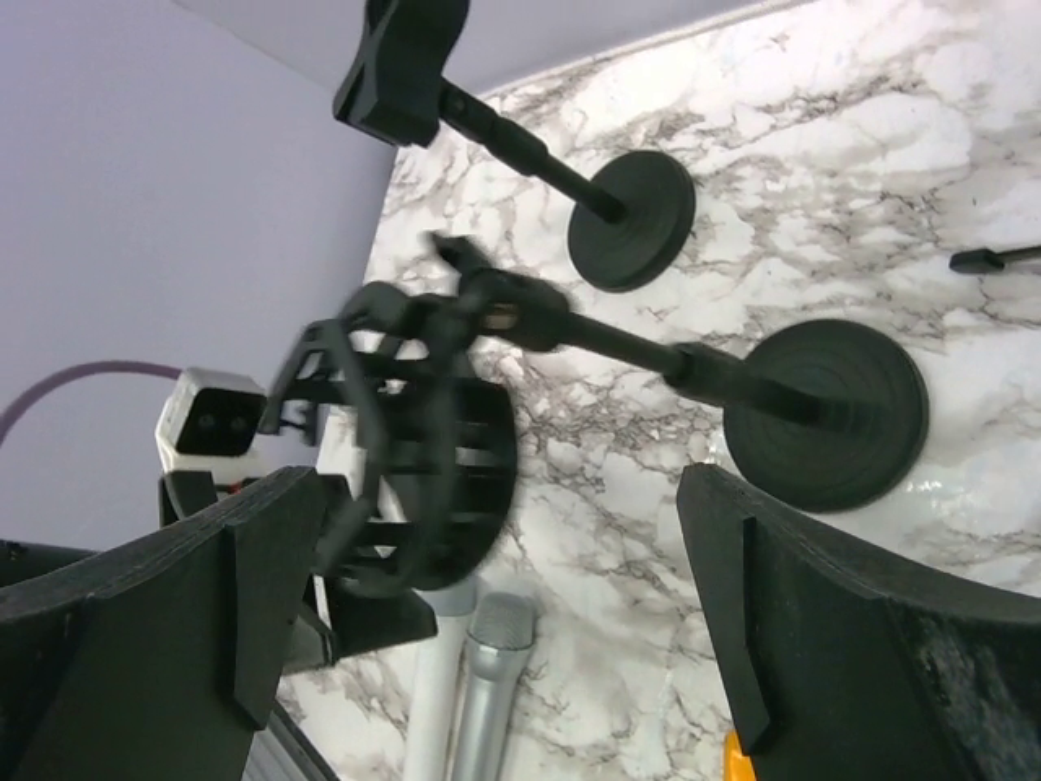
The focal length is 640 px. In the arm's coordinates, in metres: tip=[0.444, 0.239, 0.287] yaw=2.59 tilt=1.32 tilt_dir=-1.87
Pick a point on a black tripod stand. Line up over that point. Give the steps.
Black tripod stand: at (635, 210)
Where the gripper would land: (872, 553)
Offset right in the picture ~ -0.110 m
Offset up in the picture ~ 0.252 m
Picture right, in the arm's axes = (cos(yaw), sin(yaw)) = (cos(2.59), sin(2.59)) = (-0.852, 0.524)
Picture up, in the arm's axes = (-sin(yaw), cos(yaw)) = (-0.524, -0.852)
Move = offset right * picture right + offset up * picture up = -0.110 * (-0.852, 0.524) + 0.252 * (-0.524, -0.852) = (-0.038, -0.272) m
New position = tip + move = (0.444, 0.239) + (-0.038, -0.272) = (0.406, -0.033) m
Length of the move = sqrt((-0.038)**2 + (-0.272)**2) = 0.275 m
Lined up before the move (within 0.02 m)? 0.275 >= 0.02, so no
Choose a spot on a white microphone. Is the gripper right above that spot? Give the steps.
White microphone: at (431, 711)
Where the gripper would land: (872, 553)
Offset right in the picture ~ -0.333 m
Offset up in the picture ~ -0.098 m
Picture right, in the arm's axes = (cos(yaw), sin(yaw)) = (cos(2.59), sin(2.59)) = (-0.852, 0.524)
Picture up, in the arm's axes = (-sin(yaw), cos(yaw)) = (-0.524, -0.852)
Move = offset right * picture right + offset up * picture up = -0.333 * (-0.852, 0.524) + (-0.098) * (-0.524, -0.852) = (0.335, -0.091) m
New position = tip + move = (0.444, 0.239) + (0.335, -0.091) = (0.779, 0.148) m
Length of the move = sqrt(0.335**2 + (-0.091)**2) = 0.347 m
Lined up (within 0.02 m)? 0.347 >= 0.02, so no
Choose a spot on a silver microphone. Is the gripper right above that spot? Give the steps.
Silver microphone: at (500, 641)
Where the gripper would land: (872, 553)
Offset right in the picture ~ -0.243 m
Offset up in the picture ~ -0.045 m
Picture right, in the arm's axes = (cos(yaw), sin(yaw)) = (cos(2.59), sin(2.59)) = (-0.852, 0.524)
Picture up, in the arm's axes = (-sin(yaw), cos(yaw)) = (-0.524, -0.852)
Move = offset right * picture right + offset up * picture up = -0.243 * (-0.852, 0.524) + (-0.045) * (-0.524, -0.852) = (0.231, -0.089) m
New position = tip + move = (0.444, 0.239) + (0.231, -0.089) = (0.675, 0.150) m
Length of the move = sqrt(0.231**2 + (-0.089)**2) = 0.248 m
Lined up (within 0.02 m)? 0.248 >= 0.02, so no
